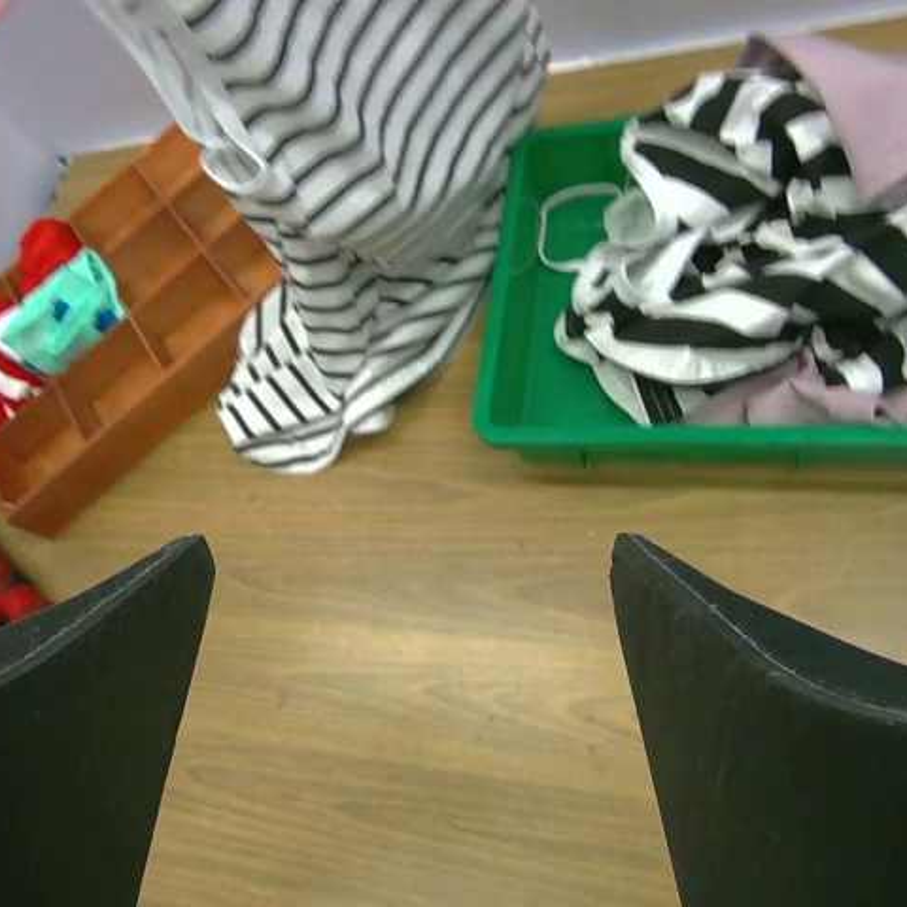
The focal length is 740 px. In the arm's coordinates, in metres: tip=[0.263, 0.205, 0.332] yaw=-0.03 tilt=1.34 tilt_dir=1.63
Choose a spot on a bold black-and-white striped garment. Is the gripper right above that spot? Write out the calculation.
Bold black-and-white striped garment: pixel (359, 123)
Where the gripper would land: (626, 725)
Gap right in the image: about -0.073 m
Gap up in the image: about 0.277 m
Image right, in the arm's axes = (cos(yaw), sin(yaw)) = (cos(-0.03), sin(-0.03)) = (1.000, -0.030)
Image up, in the arm's axes = (-sin(yaw), cos(yaw)) = (0.030, 1.000)
Move = gap right * image right + gap up * image up = -0.073 * (1.000, -0.030) + 0.277 * (0.030, 1.000) = (-0.065, 0.279) m
New position = tip + move = (0.263, 0.205) + (-0.065, 0.279) = (0.198, 0.484) m
Distance to move = sqrt((-0.065)^2 + 0.279^2) = 0.286 m
Lined up (within 0.02 m)? 0.286 >= 0.02, so no
